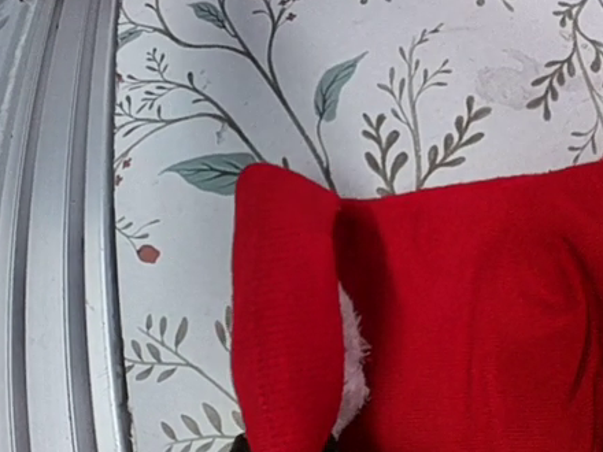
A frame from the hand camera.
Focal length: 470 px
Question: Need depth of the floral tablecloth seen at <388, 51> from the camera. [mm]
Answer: approx. 141 millimetres

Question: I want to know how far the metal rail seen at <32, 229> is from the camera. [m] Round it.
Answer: approx. 0.16 metres

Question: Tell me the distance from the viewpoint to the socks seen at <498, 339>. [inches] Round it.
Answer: approx. 4 inches

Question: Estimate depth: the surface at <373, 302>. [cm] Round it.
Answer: approx. 10 centimetres

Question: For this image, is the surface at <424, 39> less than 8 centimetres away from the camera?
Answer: no

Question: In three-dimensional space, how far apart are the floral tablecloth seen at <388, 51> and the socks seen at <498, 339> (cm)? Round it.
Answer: approx. 10 centimetres

